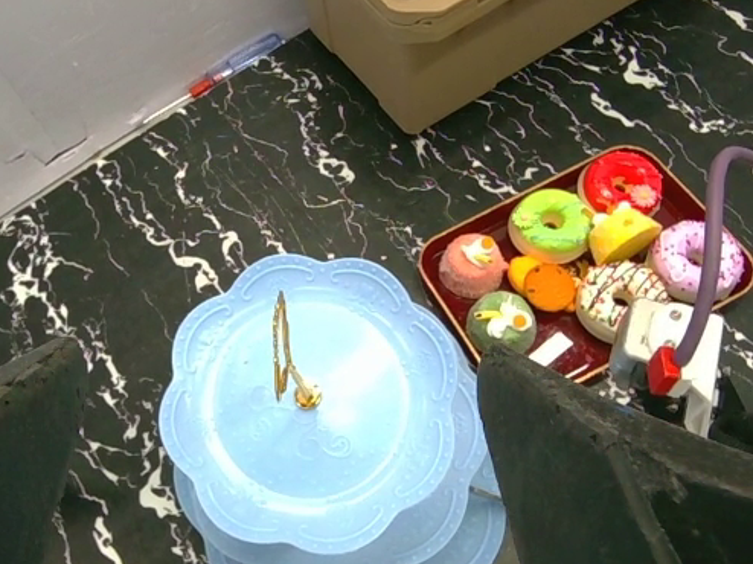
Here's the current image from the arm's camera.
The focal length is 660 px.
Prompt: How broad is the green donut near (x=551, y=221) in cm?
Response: 6.4

